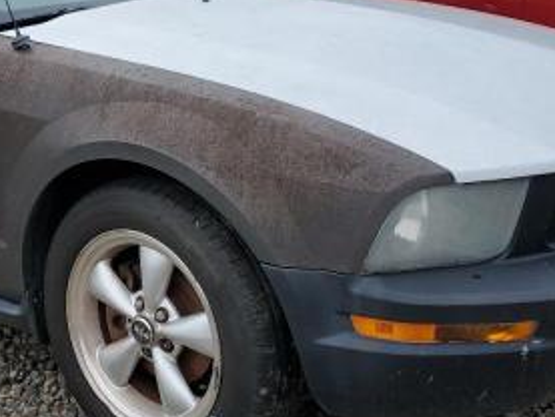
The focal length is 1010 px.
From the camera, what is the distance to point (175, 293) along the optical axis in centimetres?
244

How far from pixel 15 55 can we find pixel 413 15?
1.21 m

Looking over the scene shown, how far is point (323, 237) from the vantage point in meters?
2.12

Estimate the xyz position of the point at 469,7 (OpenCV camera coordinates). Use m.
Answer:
(1.01, -1.07, 5.49)

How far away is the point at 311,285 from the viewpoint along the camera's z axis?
7.01ft

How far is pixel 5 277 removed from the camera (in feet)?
8.85

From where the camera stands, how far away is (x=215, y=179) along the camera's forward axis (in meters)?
2.21

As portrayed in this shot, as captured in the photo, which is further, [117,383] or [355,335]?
[117,383]

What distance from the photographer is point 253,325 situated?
2.22m

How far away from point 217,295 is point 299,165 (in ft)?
1.15

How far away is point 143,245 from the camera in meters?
2.39

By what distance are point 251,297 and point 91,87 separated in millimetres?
672

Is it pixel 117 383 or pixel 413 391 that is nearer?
pixel 413 391

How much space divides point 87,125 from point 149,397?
711 mm

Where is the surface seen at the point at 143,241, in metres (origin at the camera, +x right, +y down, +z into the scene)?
(-0.32, 0.08, 2.38)

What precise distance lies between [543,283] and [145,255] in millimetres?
885

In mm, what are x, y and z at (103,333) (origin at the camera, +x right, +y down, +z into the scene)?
(-450, 323, 2609)

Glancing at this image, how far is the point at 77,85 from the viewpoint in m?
2.48

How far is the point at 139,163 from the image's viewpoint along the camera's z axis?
7.68ft

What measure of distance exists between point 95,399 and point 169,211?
2.02 ft
